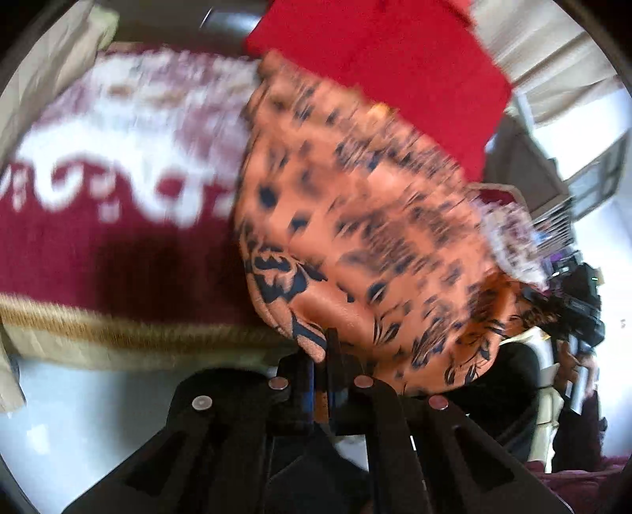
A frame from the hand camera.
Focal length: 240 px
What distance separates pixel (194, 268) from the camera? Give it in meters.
It's 0.154 meters away.
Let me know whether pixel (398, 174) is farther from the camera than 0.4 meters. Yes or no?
no
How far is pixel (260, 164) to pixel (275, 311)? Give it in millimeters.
Best guess: 119 millimeters.
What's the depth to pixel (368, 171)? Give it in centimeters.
Approximately 25.8 centimeters.
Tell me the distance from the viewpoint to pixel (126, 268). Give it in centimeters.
Pixel (126, 268) sits about 13.1 centimeters away.
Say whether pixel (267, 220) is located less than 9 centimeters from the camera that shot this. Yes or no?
no
